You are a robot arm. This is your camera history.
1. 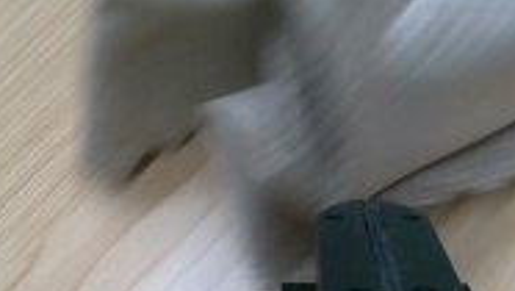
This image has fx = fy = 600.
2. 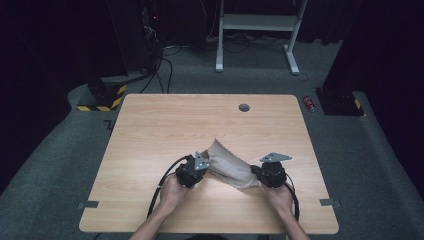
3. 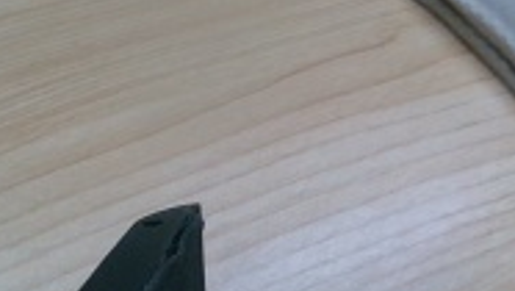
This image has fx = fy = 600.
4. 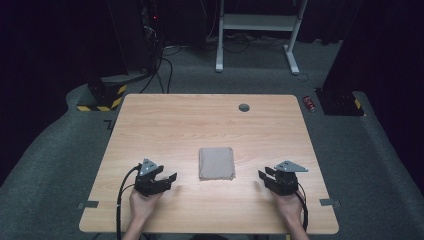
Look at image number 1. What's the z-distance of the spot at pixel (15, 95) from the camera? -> 19.2 centimeters.
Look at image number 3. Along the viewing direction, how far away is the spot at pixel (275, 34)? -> 20.1 centimeters.
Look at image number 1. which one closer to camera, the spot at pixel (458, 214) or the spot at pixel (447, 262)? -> The spot at pixel (447, 262).
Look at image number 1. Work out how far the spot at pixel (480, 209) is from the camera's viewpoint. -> 13.8 centimeters.
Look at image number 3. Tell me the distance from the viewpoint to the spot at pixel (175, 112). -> 17.5 centimeters.
